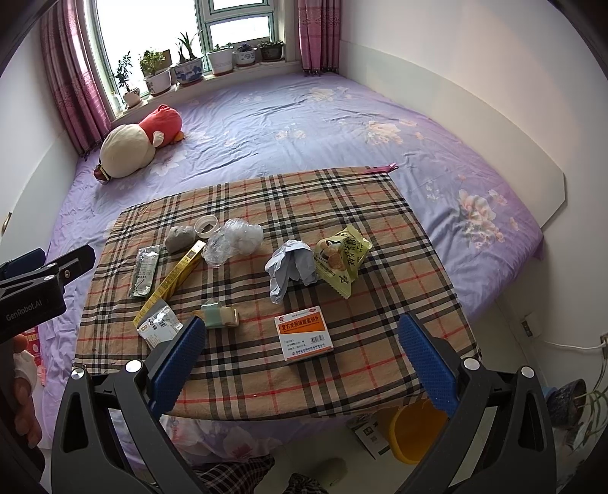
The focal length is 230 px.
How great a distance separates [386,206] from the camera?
1.175ft

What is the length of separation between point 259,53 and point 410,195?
1591mm

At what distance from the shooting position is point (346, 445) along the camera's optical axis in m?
0.675

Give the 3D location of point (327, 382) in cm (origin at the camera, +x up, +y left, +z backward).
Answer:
(-13.3, -2.5, -20.8)

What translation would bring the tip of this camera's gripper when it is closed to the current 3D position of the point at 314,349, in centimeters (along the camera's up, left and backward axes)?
(-6.1, -0.9, -8.6)

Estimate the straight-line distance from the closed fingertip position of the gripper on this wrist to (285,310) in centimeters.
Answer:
13.6

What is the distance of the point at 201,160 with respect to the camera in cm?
89.0

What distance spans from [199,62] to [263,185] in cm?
151.1

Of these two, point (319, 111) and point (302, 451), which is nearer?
point (302, 451)

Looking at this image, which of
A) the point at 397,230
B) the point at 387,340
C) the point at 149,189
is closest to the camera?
the point at 387,340

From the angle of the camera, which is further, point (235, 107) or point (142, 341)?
point (235, 107)

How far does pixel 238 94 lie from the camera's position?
1291 mm

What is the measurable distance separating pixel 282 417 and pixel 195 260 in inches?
8.91

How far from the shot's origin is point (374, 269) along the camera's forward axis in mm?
286

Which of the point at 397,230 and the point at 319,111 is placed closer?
the point at 397,230

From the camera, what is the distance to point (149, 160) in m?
0.913

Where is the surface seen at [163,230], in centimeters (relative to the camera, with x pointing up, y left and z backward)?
(3.4, 24.1, -35.2)

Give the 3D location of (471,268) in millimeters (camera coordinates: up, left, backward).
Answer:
(-54, -490, -551)

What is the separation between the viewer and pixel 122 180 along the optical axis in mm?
858

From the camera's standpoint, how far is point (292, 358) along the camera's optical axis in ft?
0.694

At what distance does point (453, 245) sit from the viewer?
1.999 ft

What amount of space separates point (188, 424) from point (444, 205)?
97.4cm

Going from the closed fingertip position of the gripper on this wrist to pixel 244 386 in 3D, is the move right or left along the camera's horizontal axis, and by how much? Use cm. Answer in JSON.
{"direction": "left", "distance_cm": 6.1}

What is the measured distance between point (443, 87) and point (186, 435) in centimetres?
163.2

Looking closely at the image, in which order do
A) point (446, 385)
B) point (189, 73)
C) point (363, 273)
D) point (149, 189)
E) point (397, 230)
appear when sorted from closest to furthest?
1. point (446, 385)
2. point (363, 273)
3. point (397, 230)
4. point (149, 189)
5. point (189, 73)

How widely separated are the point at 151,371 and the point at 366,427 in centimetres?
83.3

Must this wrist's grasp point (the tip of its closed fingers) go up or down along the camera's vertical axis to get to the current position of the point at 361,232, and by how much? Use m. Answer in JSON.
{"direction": "up", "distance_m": 0.061}
